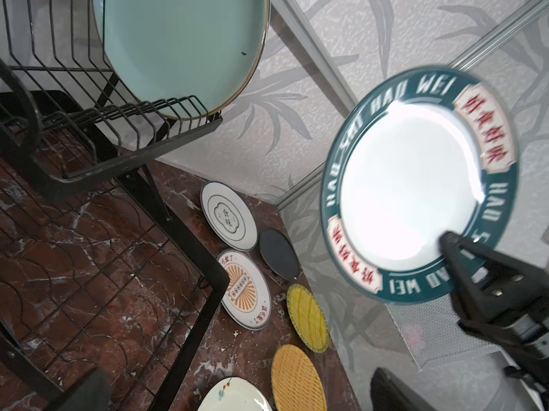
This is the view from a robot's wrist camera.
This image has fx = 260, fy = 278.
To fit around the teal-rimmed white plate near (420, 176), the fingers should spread 19.6 centimeters.
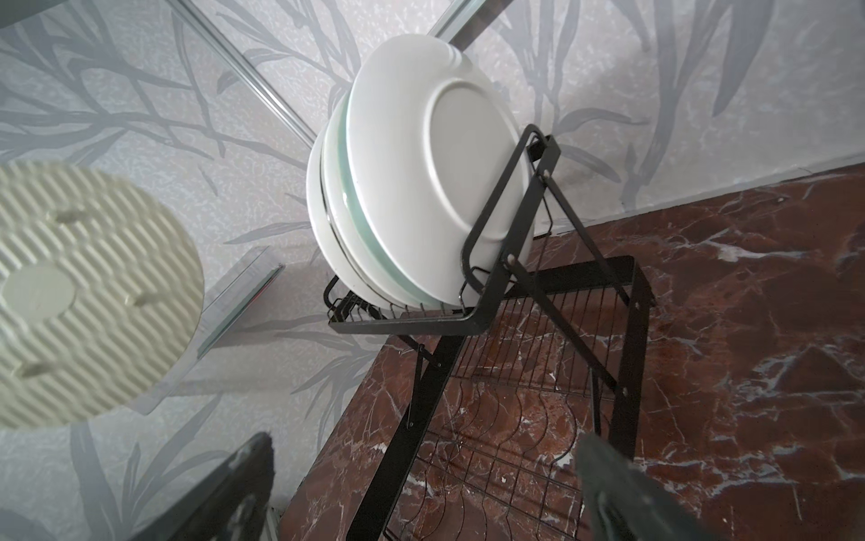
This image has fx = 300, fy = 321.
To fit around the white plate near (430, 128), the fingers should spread 10.9 centimeters.
